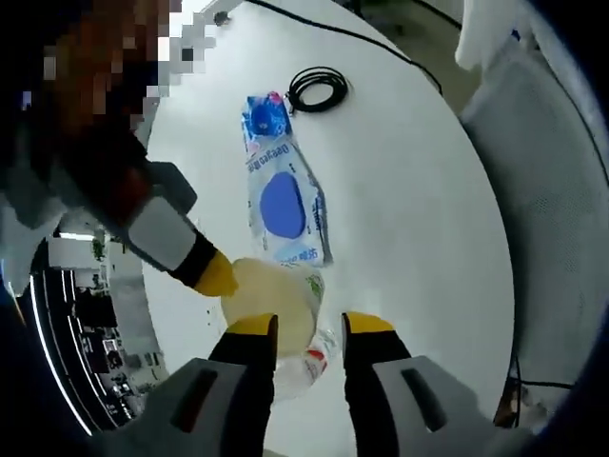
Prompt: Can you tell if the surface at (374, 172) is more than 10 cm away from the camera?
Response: yes

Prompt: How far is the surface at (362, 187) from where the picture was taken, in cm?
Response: 27 cm

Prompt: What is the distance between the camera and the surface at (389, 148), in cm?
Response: 26 cm

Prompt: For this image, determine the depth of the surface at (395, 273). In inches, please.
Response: 10 in

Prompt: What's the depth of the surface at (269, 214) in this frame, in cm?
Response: 33 cm

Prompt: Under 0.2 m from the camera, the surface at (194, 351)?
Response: no

